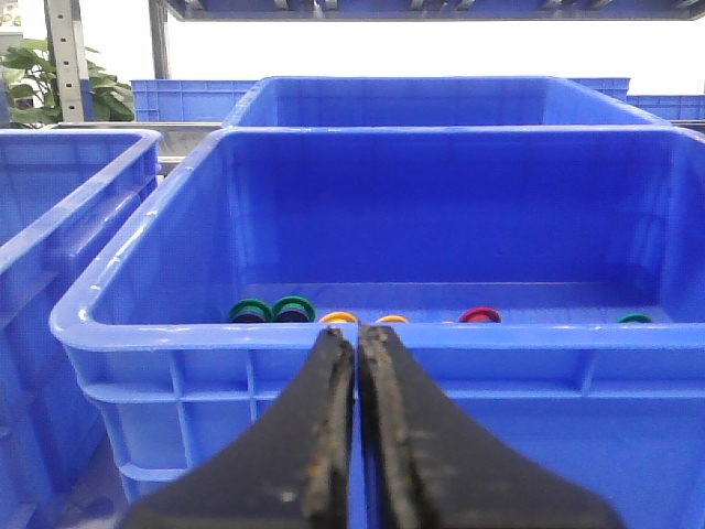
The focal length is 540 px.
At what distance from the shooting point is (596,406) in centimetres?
22.6

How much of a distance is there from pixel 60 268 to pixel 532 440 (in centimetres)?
26.4

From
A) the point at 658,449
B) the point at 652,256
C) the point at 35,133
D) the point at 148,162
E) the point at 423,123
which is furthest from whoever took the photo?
the point at 423,123

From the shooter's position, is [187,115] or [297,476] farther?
[187,115]

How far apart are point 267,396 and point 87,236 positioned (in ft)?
0.598

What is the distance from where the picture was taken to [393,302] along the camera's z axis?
522 mm

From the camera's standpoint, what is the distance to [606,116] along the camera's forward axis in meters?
0.611

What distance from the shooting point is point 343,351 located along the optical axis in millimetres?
110

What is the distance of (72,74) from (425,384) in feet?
4.684

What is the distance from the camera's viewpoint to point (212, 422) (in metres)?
0.226

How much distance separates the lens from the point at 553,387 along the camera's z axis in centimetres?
22.3

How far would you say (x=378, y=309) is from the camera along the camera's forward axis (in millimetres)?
513

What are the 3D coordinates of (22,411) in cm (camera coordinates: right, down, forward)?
(-17.1, 8.8, 28.1)

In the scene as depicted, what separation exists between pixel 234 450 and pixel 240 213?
452 millimetres

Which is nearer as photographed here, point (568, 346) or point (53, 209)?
point (568, 346)

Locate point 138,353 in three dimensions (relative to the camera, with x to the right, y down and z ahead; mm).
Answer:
(-83, 44, 209)

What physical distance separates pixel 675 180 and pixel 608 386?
0.342 metres

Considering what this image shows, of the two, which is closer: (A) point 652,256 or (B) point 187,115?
(A) point 652,256

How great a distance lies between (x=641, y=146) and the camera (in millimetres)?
493

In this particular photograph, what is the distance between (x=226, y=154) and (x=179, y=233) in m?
0.146

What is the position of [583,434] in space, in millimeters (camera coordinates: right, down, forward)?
(99, 84, 234)

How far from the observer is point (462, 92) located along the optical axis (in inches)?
31.33

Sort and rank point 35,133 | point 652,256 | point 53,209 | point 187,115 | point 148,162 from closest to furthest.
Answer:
point 53,209 < point 148,162 < point 35,133 < point 652,256 < point 187,115
